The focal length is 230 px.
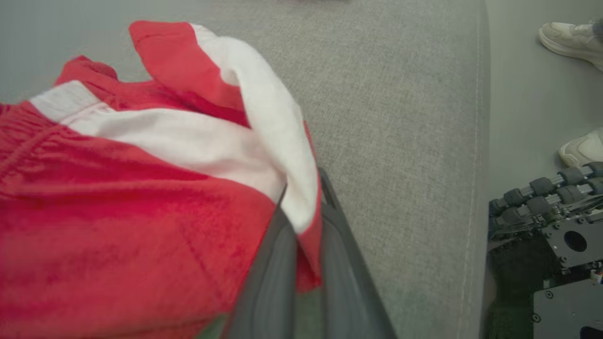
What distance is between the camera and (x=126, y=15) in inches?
9.06
